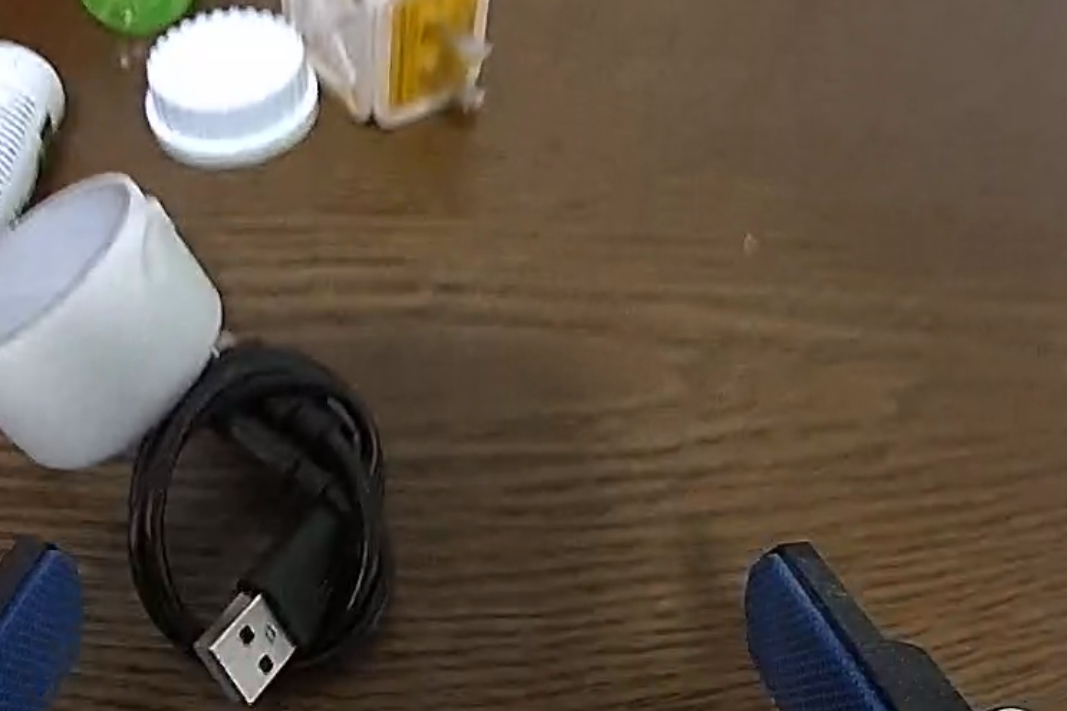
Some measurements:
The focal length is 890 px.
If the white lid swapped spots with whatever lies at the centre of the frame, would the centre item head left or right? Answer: left
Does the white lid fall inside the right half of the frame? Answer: no
